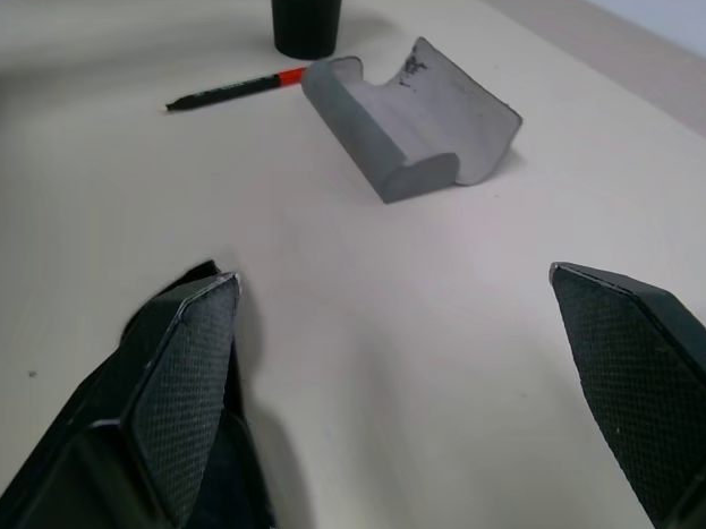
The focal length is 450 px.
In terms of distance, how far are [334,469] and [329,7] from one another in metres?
0.383

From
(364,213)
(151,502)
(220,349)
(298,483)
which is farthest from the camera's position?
(364,213)

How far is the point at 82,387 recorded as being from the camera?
61mm

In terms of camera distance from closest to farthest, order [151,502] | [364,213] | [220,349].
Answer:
[151,502] < [220,349] < [364,213]

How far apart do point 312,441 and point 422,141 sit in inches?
9.54

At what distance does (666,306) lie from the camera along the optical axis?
0.233 ft

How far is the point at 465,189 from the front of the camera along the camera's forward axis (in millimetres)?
318

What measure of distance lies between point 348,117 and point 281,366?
0.614 feet

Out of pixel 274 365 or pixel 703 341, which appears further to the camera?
pixel 274 365

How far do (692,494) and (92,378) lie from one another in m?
0.085

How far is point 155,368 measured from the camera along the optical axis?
0.062 metres

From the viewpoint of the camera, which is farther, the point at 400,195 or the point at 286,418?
the point at 400,195

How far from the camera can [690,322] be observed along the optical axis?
68 mm

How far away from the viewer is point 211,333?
0.083 meters

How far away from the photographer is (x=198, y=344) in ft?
0.251

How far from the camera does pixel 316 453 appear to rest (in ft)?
0.614

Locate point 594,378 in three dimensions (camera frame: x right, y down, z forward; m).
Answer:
(0.045, 0.021, 0.084)

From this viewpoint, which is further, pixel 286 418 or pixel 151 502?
pixel 286 418

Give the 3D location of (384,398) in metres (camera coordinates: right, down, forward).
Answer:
(0.015, 0.061, 0.205)

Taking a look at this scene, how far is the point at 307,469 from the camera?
7.20 inches

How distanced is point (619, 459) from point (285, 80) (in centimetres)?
37.9

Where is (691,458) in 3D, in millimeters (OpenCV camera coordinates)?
(46, 27, 61)

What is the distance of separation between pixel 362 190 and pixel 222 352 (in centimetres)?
23.1
